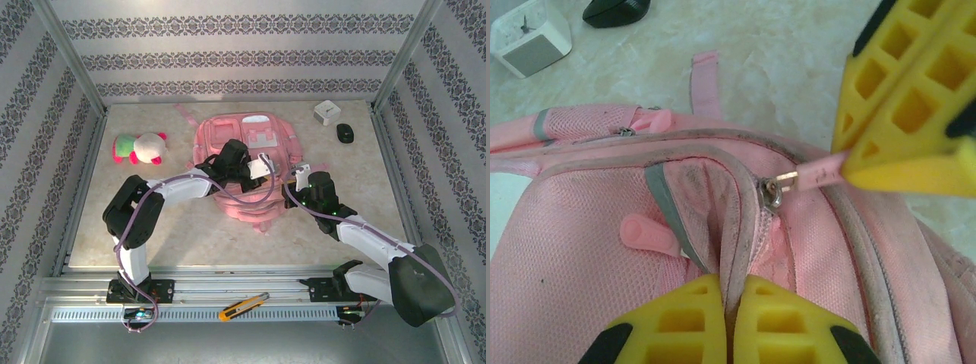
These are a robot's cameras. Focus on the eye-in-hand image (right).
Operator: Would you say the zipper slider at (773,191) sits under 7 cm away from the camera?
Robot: no
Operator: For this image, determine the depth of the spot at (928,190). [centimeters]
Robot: roughly 8.5 cm
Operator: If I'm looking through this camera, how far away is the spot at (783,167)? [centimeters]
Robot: roughly 12.4 cm
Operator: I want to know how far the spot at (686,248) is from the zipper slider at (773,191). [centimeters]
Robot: roughly 3.6 cm
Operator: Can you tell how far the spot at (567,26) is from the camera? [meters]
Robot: roughly 0.401 m
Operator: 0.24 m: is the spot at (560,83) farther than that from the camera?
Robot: yes
